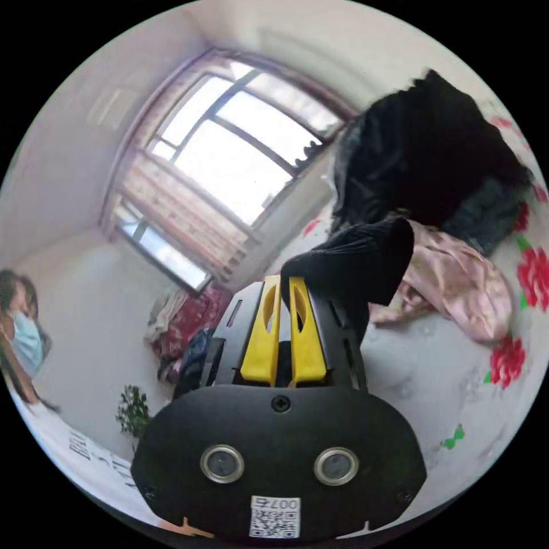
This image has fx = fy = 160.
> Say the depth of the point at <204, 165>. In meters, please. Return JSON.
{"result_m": 1.620}
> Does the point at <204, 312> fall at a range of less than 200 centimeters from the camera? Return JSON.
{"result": true}
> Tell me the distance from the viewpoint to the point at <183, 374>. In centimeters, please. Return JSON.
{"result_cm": 79.8}
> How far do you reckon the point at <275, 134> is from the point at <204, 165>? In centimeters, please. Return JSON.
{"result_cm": 97.9}
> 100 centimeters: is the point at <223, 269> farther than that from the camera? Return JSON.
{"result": true}
